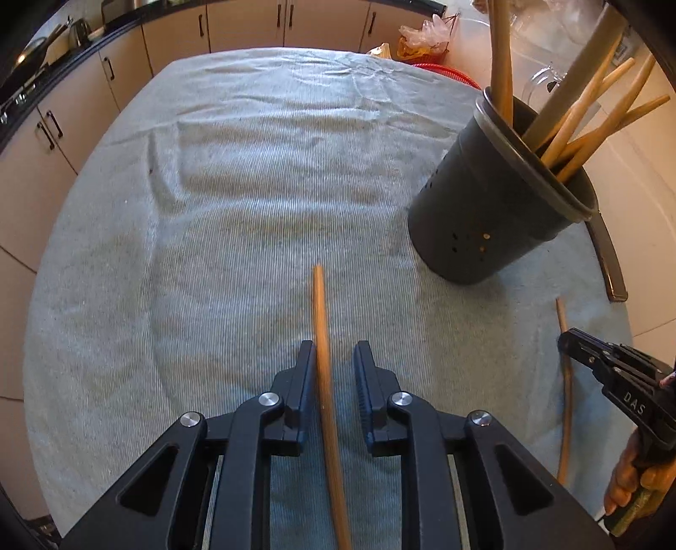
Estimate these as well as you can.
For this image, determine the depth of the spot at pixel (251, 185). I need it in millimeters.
159 millimeters
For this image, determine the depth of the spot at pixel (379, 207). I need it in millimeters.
169 millimeters
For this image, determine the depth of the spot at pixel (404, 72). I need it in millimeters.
279 millimeters
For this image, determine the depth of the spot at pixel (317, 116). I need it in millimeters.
198 millimeters
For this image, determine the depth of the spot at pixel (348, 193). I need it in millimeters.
170 millimeters
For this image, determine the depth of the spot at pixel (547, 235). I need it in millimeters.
93 millimeters
